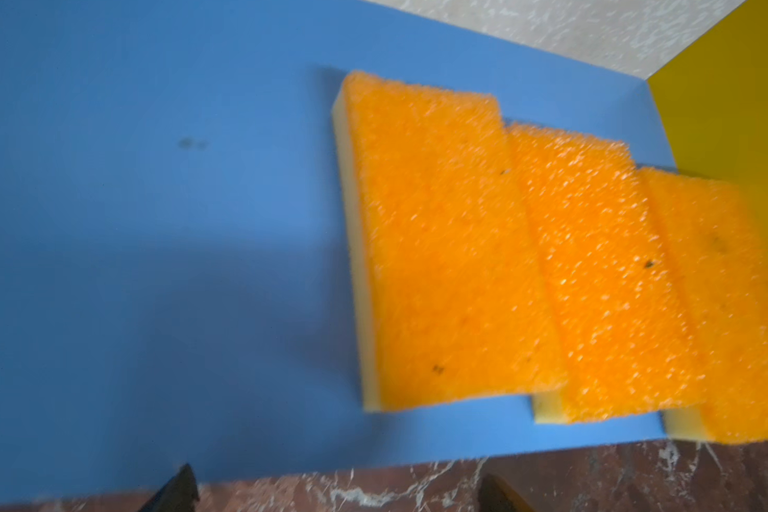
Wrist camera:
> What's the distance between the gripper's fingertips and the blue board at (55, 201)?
5 in
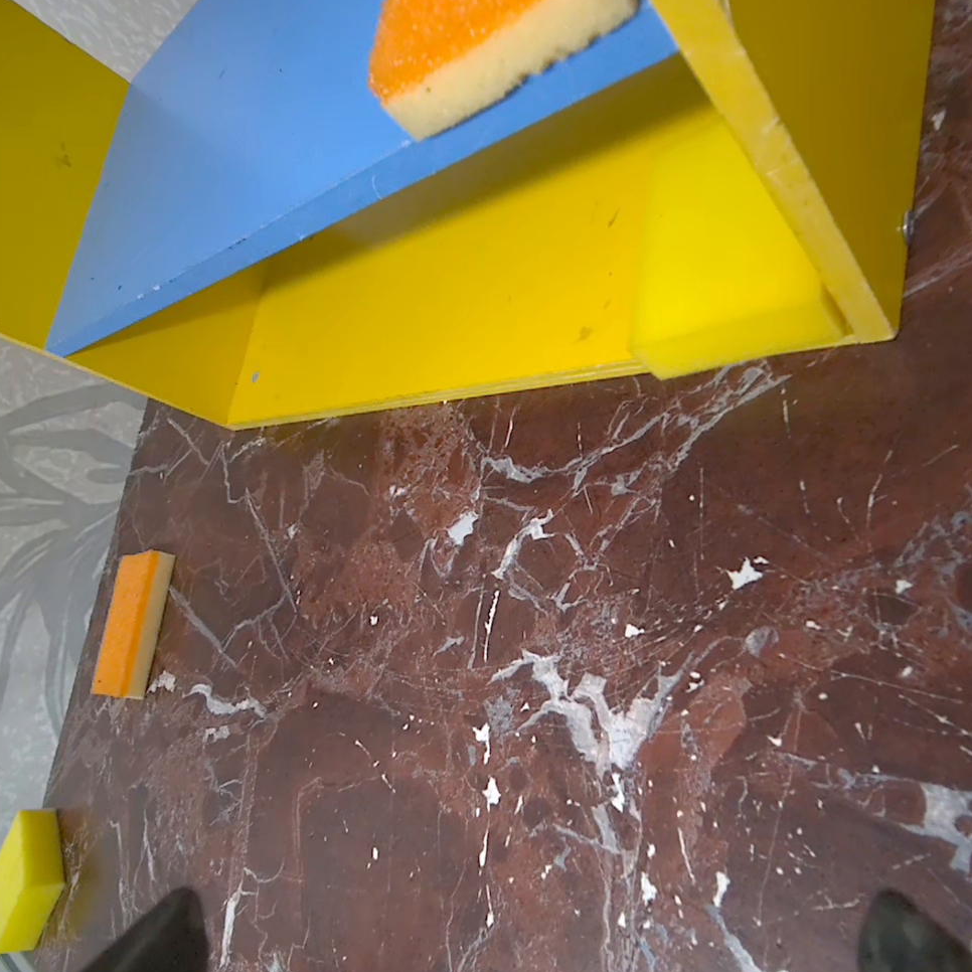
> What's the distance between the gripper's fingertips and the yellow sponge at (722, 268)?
8 in
